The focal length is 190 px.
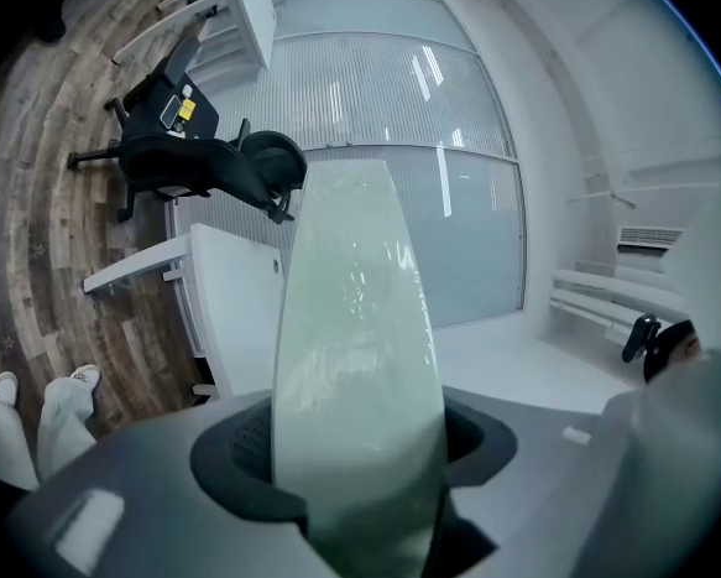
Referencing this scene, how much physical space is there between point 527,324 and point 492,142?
53.35 inches

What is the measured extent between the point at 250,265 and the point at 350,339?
63.6 cm

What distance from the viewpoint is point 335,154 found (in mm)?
874

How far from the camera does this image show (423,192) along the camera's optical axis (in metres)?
0.95

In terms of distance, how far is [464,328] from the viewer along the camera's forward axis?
1093 mm

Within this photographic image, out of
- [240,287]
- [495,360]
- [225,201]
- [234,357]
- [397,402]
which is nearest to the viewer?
[397,402]

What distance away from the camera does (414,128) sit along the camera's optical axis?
34.50 inches

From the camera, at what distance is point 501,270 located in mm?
1084

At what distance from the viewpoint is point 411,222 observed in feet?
3.20

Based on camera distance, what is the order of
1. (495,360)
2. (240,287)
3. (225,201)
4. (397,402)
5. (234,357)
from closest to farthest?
(397,402) < (234,357) < (240,287) < (225,201) < (495,360)

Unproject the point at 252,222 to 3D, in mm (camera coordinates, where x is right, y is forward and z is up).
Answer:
(-573, 894, 362)

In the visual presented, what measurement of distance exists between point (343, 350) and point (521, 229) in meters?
1.56

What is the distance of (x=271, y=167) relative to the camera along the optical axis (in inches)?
18.63

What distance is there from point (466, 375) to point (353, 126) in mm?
1583

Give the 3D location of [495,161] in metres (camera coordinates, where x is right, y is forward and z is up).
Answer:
(0.895, 0.956, 0.862)

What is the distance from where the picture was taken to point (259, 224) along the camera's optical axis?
900mm

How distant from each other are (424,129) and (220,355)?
140.3 cm

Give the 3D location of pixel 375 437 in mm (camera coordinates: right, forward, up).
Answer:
(7, 70, -66)

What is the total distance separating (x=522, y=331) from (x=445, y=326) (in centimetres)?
72.5

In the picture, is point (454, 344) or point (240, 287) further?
point (454, 344)

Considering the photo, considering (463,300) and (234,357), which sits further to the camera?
(463,300)

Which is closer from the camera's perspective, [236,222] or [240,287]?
[240,287]

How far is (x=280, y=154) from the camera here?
43.4cm
